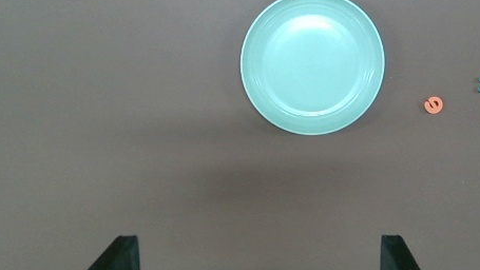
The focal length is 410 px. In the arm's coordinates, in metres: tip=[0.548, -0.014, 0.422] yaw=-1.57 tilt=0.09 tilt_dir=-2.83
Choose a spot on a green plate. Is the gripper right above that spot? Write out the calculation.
Green plate: pixel (312, 54)
Going straight down, the gripper lands at: (271, 83)
Error right in the picture ≈ 0.058 m
Error up in the picture ≈ 0.040 m
Picture right, in the arm's axes = (cos(yaw), sin(yaw)) = (cos(-1.57), sin(-1.57)) = (0.001, -1.000)
Picture up, in the arm's axes = (-sin(yaw), cos(yaw)) = (1.000, 0.001)
Move = error right × picture right + error up × picture up = 0.058 × (0.001, -1.000) + 0.040 × (1.000, 0.001) = (0.040, -0.058) m
Target = tip + move = (0.548, -0.014) + (0.040, -0.058) = (0.588, -0.072) m
Distance to move = √(0.040² + (-0.058)²) = 0.070 m
Lined up (within 0.02 m)? 0.070 ≥ 0.02, so no
